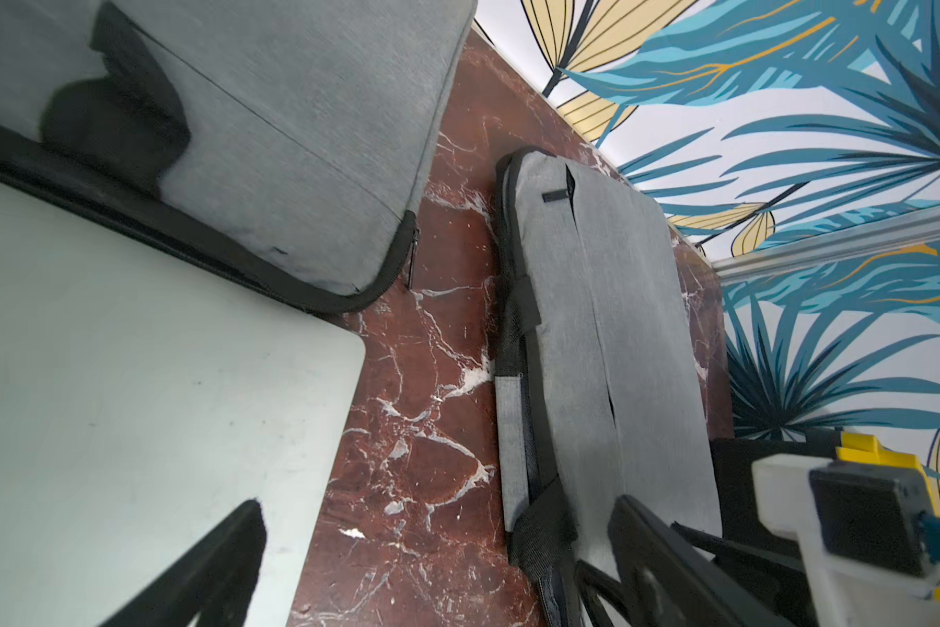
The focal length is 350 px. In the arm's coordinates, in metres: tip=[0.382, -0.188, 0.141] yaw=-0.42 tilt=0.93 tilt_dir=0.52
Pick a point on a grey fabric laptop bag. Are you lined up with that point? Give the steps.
Grey fabric laptop bag: pixel (231, 127)
Spot straight below the gripper: (304, 460)
Error right in the picture ≈ -0.053 m
Error up in the picture ≈ 0.147 m
Picture right, in the arm's axes = (cos(yaw), sin(yaw)) = (cos(-0.42), sin(-0.42)) = (0.913, -0.408)
Picture up, in the arm's axes = (-sin(yaw), cos(yaw)) = (0.408, 0.913)
Move = error right × picture right + error up × picture up = -0.053 × (0.913, -0.408) + 0.147 × (0.408, 0.913) = (0.012, 0.156) m
New position = tip + move = (0.382, -0.188) + (0.012, 0.156) = (0.394, -0.032) m
Distance to move = √(0.012² + 0.156²) = 0.156 m
Lined up (within 0.02 m)? 0.156 ≥ 0.02, so no
